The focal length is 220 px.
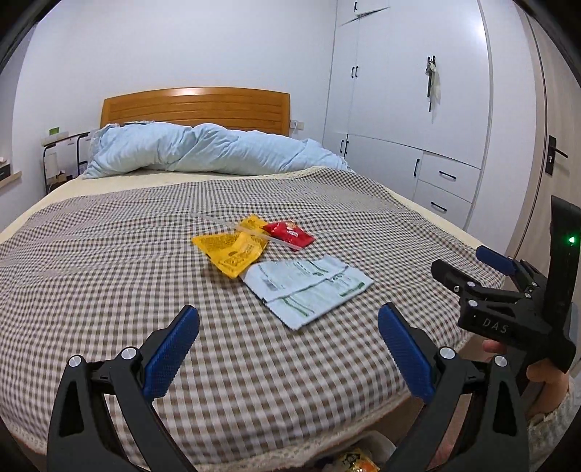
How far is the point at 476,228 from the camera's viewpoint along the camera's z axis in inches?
35.40

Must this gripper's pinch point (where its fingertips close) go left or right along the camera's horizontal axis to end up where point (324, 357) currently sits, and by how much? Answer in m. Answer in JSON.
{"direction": "right", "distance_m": 0.037}

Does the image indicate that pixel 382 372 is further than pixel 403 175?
No

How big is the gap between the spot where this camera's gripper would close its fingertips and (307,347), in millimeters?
110

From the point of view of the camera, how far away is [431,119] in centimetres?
101.6

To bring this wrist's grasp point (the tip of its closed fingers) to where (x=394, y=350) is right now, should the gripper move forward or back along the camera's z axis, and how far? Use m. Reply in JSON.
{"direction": "back", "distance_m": 0.044}

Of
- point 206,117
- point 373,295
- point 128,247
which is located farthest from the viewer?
point 206,117

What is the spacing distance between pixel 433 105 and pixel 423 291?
132.1 cm

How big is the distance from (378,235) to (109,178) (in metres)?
1.242

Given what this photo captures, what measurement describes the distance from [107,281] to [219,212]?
0.318m

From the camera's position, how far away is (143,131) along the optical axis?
2.951 feet

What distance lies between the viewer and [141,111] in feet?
4.373

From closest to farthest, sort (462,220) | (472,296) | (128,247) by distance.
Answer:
1. (472,296)
2. (128,247)
3. (462,220)

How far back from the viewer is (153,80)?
1275 millimetres

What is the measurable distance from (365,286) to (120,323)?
327 mm

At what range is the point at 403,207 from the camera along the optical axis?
2.371ft

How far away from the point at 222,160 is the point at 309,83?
1680 millimetres

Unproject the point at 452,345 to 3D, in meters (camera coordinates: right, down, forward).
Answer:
(0.244, 0.149, 0.238)

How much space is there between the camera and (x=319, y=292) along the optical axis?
0.291 meters

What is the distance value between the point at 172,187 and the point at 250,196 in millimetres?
293

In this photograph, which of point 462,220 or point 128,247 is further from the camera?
point 462,220

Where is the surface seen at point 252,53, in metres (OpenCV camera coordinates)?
(-0.326, -1.771, 1.492)

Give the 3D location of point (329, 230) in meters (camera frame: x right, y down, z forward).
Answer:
(0.095, -0.031, 0.499)

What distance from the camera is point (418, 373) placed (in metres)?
0.063

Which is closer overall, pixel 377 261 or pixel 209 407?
pixel 209 407

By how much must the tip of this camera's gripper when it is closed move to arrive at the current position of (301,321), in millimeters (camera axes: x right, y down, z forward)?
(16, 49, 102)

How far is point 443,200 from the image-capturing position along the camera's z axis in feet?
3.557
